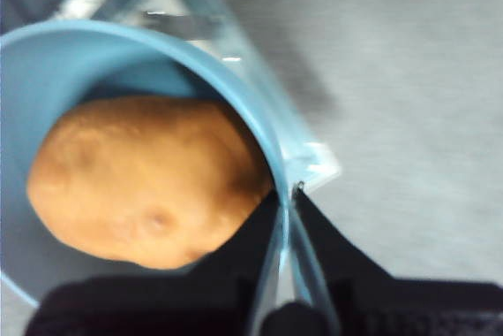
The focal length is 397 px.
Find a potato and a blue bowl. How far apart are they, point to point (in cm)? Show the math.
Potato: pixel (146, 178), depth ≈ 12.3 cm
Blue bowl: pixel (134, 54), depth ≈ 13.9 cm
Offset across the image ≈ 4.2 cm
Depth offset = 13.9 - 12.3 = 1.6 cm
Distance = sqrt(offset across the image^2 + depth offset^2) = sqrt(4.2^2 + 1.6^2) = 4.5 cm
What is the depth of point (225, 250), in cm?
9.0
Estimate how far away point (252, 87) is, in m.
0.235
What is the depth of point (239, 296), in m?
0.060
